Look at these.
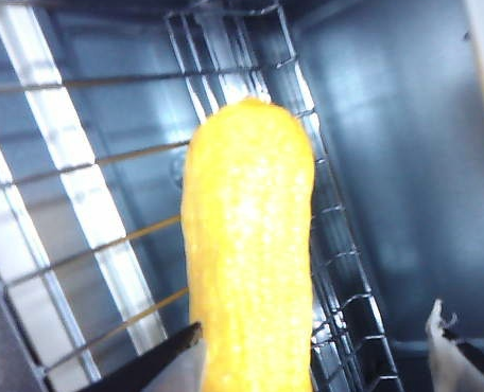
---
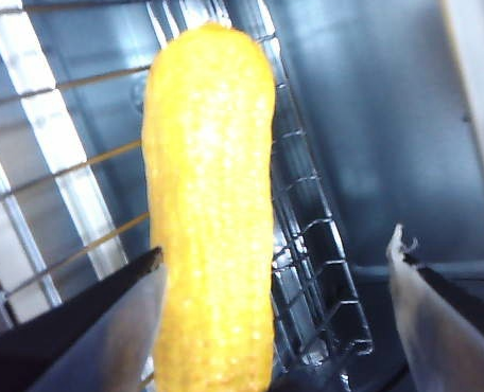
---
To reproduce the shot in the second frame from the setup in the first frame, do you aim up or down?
down
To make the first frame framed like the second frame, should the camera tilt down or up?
down
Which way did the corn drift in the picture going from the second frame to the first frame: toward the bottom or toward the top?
toward the bottom
